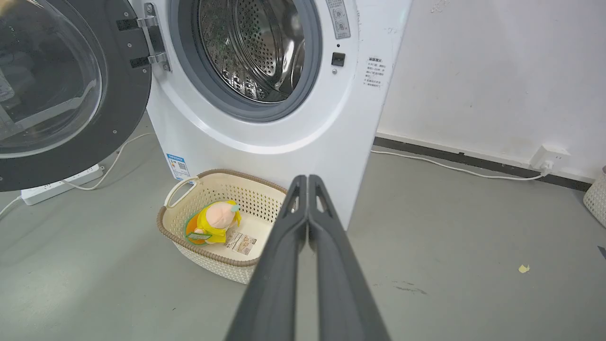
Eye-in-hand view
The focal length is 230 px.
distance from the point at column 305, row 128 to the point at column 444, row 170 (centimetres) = 73.8
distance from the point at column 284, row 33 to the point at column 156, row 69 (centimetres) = 42.2
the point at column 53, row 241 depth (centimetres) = 63.6
